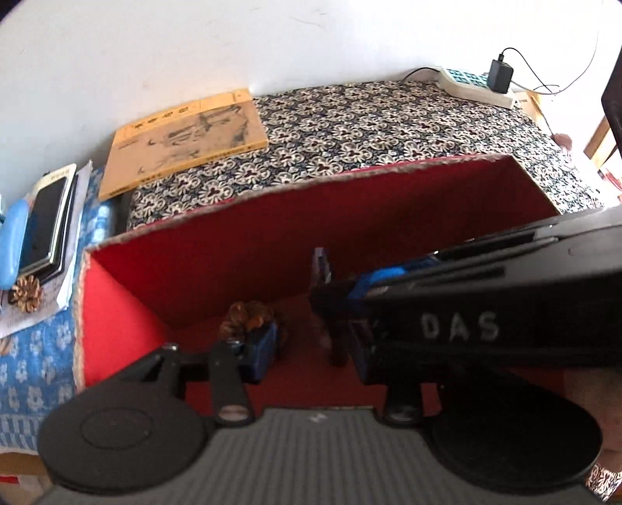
Q: Looking at this photo, what's the depth of pixel 362,424?
A: Roughly 2.3 inches
Q: Looking at this photo, what's the depth of pixel 433,77?
A: Roughly 19.2 inches
Q: Looking at this photo, what's the depth of pixel 400,65?
A: Roughly 18.0 inches
Q: Looking at this photo, what's the depth of pixel 122,244?
A: Roughly 4.9 inches
Q: Looking at this photo, what's the depth of pixel 241,151?
A: Roughly 13.5 inches
Q: Looking at this photo, what's the depth of pixel 520,161?
A: Roughly 14.1 inches
Q: please estimate depth for pixel 292,118
A: Roughly 15.3 inches
Q: What distance separates pixel 400,65 from pixel 362,424?
A: Roughly 23.3 inches
